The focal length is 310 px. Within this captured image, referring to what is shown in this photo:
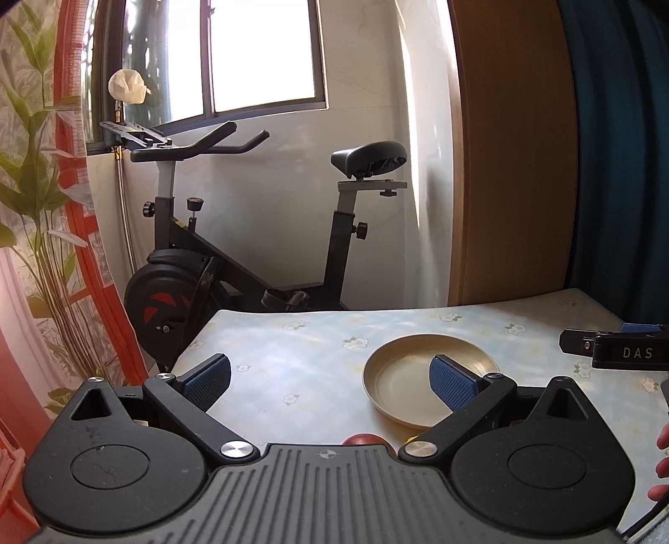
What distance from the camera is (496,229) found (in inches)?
22.01

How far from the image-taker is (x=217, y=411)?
0.393 m

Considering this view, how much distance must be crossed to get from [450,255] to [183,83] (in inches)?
51.54

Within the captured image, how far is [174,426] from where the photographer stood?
70 millimetres

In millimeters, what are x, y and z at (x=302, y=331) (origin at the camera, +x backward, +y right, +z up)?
(-574, -48, -88)

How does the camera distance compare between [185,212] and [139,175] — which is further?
[139,175]

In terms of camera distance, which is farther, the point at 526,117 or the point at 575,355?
the point at 526,117

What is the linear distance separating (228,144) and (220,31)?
59.0 centimetres

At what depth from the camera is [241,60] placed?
1041 millimetres

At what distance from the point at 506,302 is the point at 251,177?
965 mm

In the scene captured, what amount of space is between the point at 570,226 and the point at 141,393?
77.9 cm

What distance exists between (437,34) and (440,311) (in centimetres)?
60.5

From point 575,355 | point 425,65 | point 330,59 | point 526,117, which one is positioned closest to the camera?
point 575,355

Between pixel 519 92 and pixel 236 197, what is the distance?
1023 millimetres

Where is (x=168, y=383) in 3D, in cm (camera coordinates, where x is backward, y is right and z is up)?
(-9.4, -5.5, -3.4)

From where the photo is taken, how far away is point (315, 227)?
3.898 ft

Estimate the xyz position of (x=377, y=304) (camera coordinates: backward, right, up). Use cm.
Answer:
(-130.4, 20.4, -8.7)

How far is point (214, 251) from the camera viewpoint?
3.097 feet

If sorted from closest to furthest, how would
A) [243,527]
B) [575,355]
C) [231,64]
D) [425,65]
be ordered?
1. [243,527]
2. [575,355]
3. [425,65]
4. [231,64]

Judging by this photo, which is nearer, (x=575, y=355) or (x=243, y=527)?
(x=243, y=527)

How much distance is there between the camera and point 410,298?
1.222 m

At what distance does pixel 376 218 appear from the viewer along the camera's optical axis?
1165 millimetres

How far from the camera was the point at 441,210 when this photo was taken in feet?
2.337
